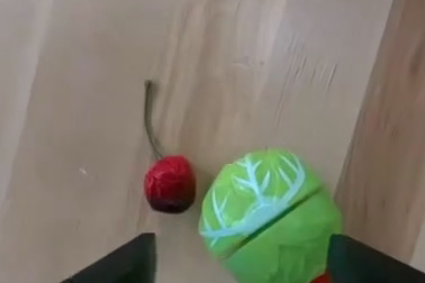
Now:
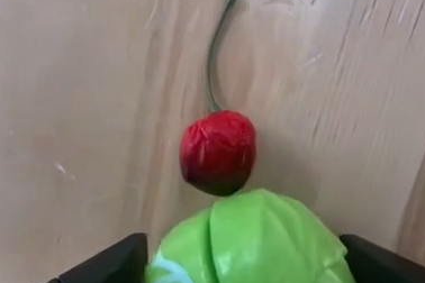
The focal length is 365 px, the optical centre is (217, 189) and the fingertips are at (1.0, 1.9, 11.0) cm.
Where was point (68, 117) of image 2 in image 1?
[89, 136]
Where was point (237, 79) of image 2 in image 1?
[209, 116]
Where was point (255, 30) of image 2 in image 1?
[223, 81]
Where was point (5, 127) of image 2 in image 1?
[43, 143]
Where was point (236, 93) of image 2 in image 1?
[209, 126]
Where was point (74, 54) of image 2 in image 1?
[97, 95]
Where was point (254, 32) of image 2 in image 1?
[223, 82]
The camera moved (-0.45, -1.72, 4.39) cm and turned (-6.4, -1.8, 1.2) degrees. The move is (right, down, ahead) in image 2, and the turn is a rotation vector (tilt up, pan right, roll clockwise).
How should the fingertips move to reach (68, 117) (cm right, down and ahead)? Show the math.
Match in image 1: (89, 136)
Lens distortion: small
With the camera's turn undone = (89, 136) rotated by (6.4, 1.8, -1.2) degrees = (98, 97)
Disparity in x = 98 - 68 = 30 px
Pixels from centre = 98 - 217 = -119 px
Depth = (focal length * move right - pixels from centre * move ahead) / disparity = (365 * (-0.45) - (-119) * 4.39) / 30 = (-164.25 - (-522.41)) / 30 = 358.16 / 30 = 11.9 cm
Right of the camera = (x - centre x) * depth / focal length = (68 - 217) * 11.9 / 365 = -4.9 cm
Down from the camera = (y - centre y) * depth / focal length = (117 - 189) * 11.9 / 365 = -2.3 cm
Offset = (right, down, depth) - fingertips = (-4.9, -2.3, 11.9) - (1.0, 1.9, 11.0) = (-5.9, -4.2, 0.9) cm
Is that point where the fingertips would close? no
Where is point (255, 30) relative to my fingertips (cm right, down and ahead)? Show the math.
Match in image 1: (223, 81)
Lens distortion: small
With the camera's turn undone = (223, 81) rotated by (6.4, 1.8, -1.2) degrees = (232, 35)
Disparity in x = 232 - 255 = -23 px
Pixels from centre = 232 - 217 = 15 px
Depth = (focal length * move right - pixels from centre * move ahead) / disparity = (365 * (-0.45) - 15 * 4.39) / (-23) = (-164.25 - 65.85) / (-23) = -230.1 / (-23) = 10.0 cm
Right of the camera = (x - centre x) * depth / focal length = (255 - 217) * 10.0 / 365 = 1.0 cm
Down from the camera = (y - centre y) * depth / focal length = (30 - 189) * 10.0 / 365 = -4.4 cm
Offset = (right, down, depth) - fingertips = (1.0, -4.4, 10.0) - (1.0, 1.9, 11.0) = (0.0, -6.3, -1.0) cm
Is that point where the fingertips would close? no
